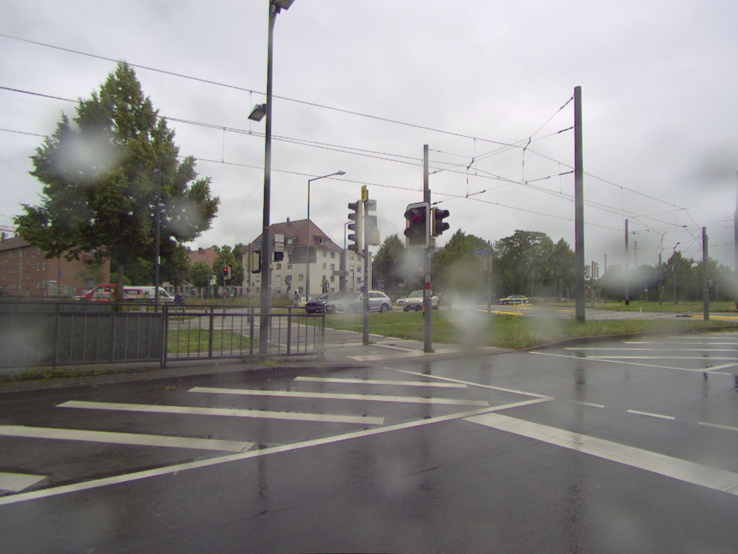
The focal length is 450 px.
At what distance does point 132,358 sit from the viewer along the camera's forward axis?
6751 millimetres

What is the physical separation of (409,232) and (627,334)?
7.49 meters

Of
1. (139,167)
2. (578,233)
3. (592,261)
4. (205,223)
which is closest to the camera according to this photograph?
(578,233)

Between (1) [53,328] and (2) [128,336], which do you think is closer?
(1) [53,328]

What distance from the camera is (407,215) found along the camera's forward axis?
1002cm

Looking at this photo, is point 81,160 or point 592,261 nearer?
point 81,160

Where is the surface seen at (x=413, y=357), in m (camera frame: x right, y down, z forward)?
(0.86, 1.53, 9.01)

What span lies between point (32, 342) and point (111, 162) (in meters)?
21.7

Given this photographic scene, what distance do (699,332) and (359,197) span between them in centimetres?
1069

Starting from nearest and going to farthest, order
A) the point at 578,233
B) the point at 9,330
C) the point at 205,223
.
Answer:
the point at 9,330 → the point at 578,233 → the point at 205,223

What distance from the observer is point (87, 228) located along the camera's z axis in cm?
2580

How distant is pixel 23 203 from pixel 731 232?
43.4m

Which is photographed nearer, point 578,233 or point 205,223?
point 578,233

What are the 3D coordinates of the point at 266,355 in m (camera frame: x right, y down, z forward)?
(-1.80, 1.32, 7.89)

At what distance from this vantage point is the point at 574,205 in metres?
17.1

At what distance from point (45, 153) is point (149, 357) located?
2520 centimetres

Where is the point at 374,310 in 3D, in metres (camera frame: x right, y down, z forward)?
(0.29, 1.72, 24.72)

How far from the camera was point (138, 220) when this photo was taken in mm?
26577

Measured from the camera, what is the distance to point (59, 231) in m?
25.8

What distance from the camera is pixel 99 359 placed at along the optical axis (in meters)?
6.47

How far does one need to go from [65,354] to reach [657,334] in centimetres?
1474

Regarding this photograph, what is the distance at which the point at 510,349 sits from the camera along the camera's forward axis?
1015cm

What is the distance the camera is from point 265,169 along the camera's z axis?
7988 mm
